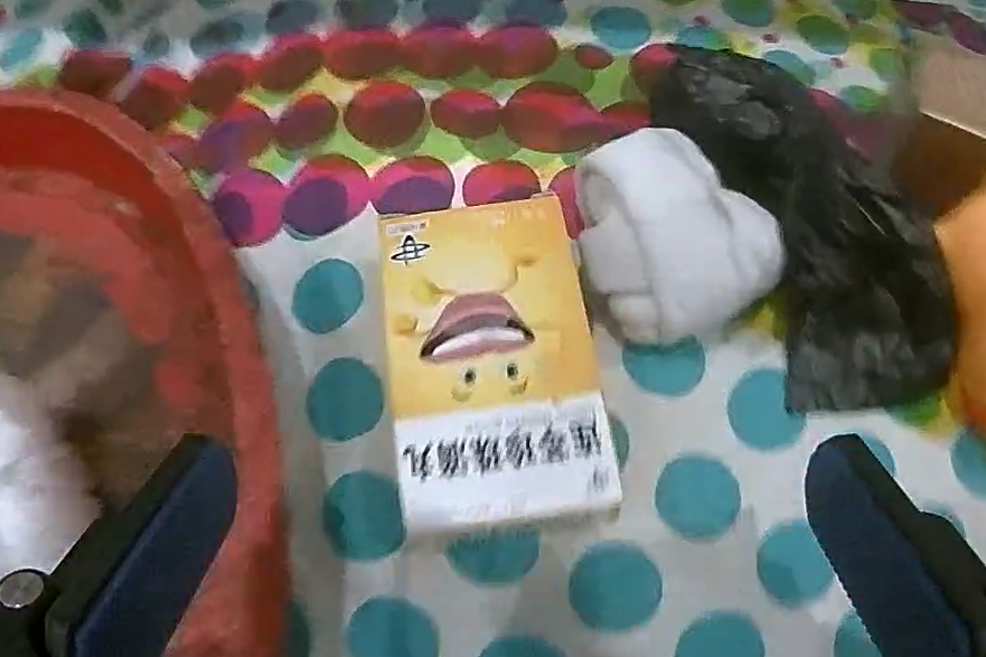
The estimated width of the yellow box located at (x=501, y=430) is 2.0 in.
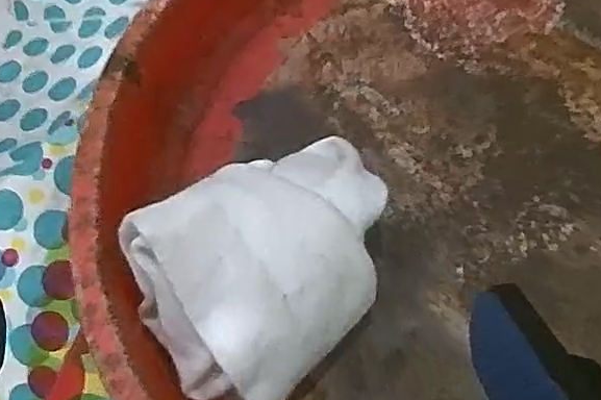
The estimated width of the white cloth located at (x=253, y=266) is 2.4 in.
